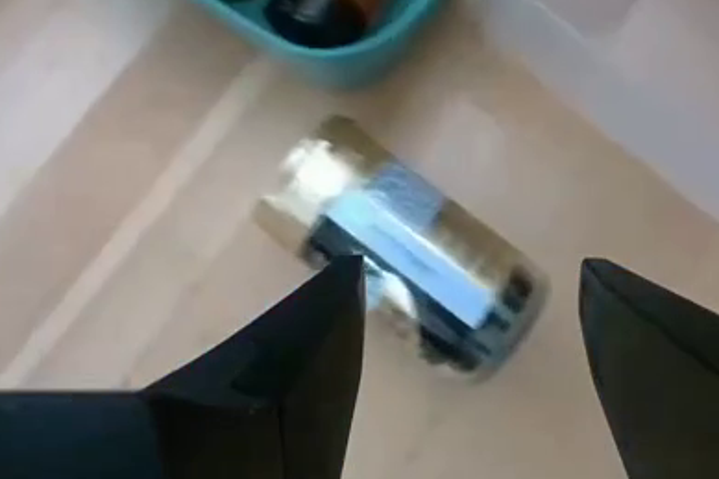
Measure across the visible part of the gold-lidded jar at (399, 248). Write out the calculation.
Actual size ≈ 11.1 cm
Endpoints: (285, 160), (519, 341)
Size in the image = sqrt((519 - 285)^2 + (341 - 160)^2) = 296 px
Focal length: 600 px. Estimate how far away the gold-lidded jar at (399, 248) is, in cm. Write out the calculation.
Distance = focal length * actual size / size in the image = 600 * 11.1 / 296 = 22.5 cm
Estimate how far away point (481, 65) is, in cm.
30.2
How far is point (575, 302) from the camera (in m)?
0.28
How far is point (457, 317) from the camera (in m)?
0.22
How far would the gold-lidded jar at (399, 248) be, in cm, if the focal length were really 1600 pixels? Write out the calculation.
Distance = focal length * actual size / size in the image = 1600 * 11.1 / 296 = 60.0 cm
